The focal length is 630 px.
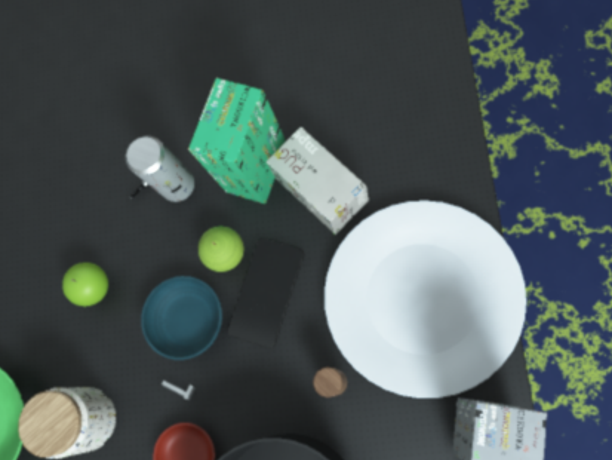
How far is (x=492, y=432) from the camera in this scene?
62.1 cm

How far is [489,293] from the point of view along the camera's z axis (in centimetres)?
84.1

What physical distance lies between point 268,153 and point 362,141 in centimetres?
14.6

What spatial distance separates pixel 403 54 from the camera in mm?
947

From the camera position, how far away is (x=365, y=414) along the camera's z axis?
0.834 meters

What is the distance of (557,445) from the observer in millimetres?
1564

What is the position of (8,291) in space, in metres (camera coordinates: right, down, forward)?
(-0.446, 0.092, 0.946)

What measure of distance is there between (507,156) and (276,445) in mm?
1196

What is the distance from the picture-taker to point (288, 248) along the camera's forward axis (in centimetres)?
89.3

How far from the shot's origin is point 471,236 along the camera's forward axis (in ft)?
2.804

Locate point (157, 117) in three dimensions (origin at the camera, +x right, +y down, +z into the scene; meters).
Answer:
(-0.228, -0.172, 0.979)

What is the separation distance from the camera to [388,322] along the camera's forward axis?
85.4 cm

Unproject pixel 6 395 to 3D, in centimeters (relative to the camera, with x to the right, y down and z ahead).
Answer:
(-42.7, 23.6, 89.8)

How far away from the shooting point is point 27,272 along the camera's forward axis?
3.112 feet
